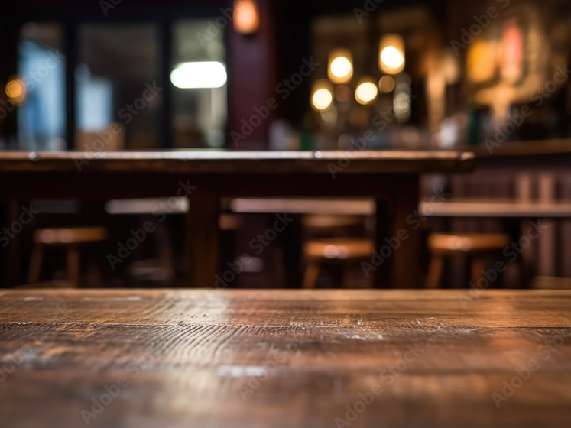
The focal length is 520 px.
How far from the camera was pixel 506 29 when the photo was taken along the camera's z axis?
583 cm

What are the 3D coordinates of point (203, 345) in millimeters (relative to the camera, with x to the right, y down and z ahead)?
(-107, 173, 691)

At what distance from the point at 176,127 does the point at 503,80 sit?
170 inches

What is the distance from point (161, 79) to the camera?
700 centimetres

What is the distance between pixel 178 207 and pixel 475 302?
335cm

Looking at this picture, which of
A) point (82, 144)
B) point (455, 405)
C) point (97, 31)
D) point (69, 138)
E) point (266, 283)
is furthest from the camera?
point (97, 31)

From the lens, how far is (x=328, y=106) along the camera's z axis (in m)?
7.80

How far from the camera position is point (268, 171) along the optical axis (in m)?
1.57

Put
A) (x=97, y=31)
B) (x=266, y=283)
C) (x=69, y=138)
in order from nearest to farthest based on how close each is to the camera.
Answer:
(x=266, y=283), (x=69, y=138), (x=97, y=31)

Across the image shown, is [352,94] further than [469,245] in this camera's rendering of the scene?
Yes

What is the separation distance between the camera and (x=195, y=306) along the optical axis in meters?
0.96

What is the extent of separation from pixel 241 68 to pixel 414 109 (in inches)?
113

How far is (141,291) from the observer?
113 centimetres

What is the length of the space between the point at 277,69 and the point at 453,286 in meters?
3.17

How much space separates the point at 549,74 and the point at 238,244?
3.69 m

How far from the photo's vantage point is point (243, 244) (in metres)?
5.23

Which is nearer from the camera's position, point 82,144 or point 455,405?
point 455,405

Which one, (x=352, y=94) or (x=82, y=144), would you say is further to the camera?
(x=352, y=94)

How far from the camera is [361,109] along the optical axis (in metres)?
7.79

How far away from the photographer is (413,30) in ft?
23.3

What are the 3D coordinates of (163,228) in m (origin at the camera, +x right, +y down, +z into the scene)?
(-1.02, 0.13, 4.43)

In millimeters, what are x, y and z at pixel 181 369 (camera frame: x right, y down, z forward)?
(-119, 178, 604)

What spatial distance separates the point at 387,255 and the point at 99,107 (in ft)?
30.1
